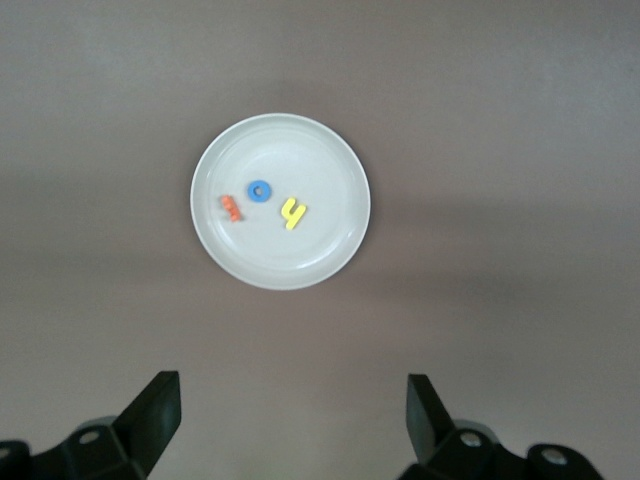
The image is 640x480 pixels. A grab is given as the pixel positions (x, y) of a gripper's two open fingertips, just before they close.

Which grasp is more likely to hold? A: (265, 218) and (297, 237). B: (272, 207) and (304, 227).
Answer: B

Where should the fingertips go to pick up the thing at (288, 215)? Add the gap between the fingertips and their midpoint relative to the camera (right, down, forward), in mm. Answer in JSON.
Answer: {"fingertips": [[274, 201], [307, 223]], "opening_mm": 47, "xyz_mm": [-37, -34, 452]}

